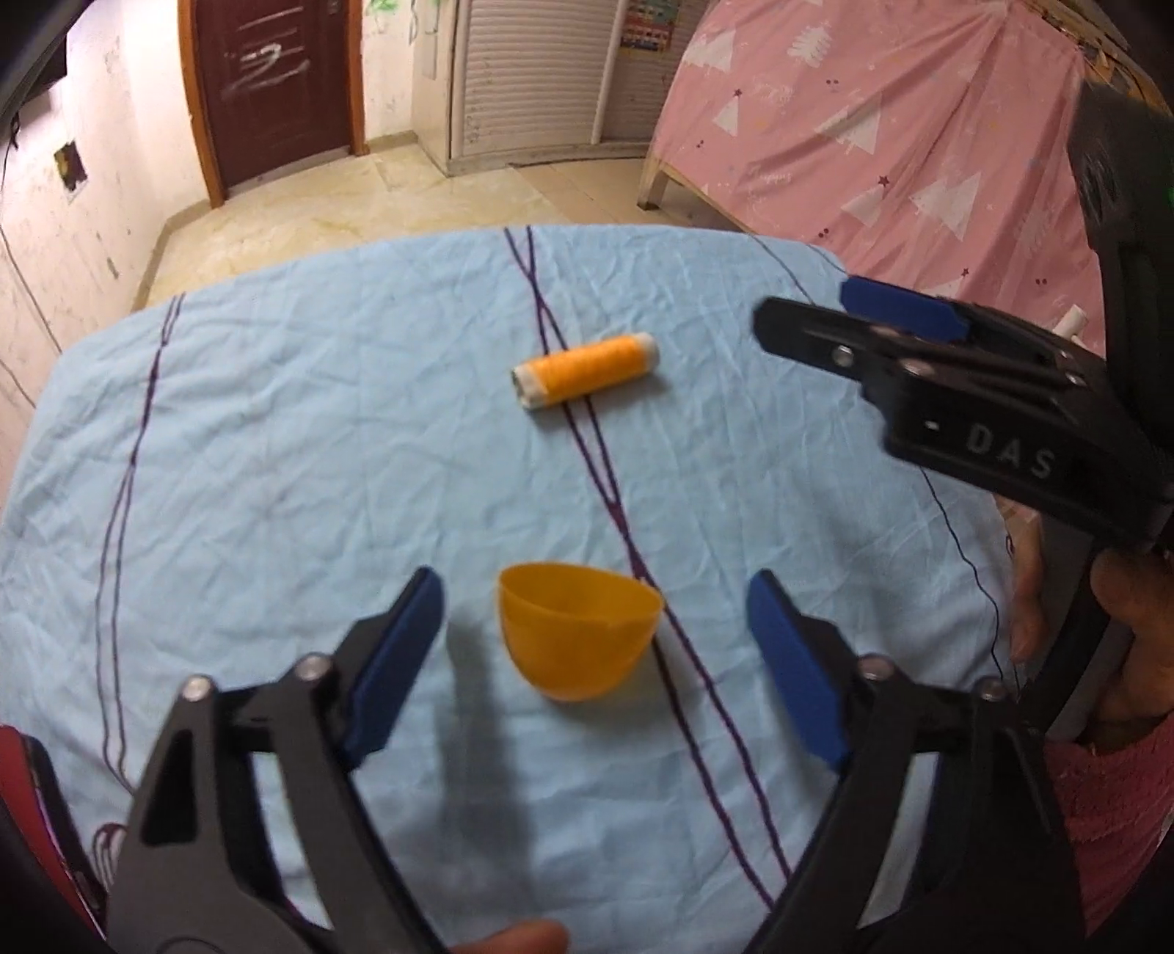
Compute the norm of the vector from the small yellow plastic cup located at <577, 627> to the light blue bedsheet located at <340, 432>.
A. 4.5 inches B. 8.5 inches
A
What width must the gripper clear to close on the small yellow plastic cup?
A. 0.9 inches B. 0.6 inches C. 1.4 inches
C
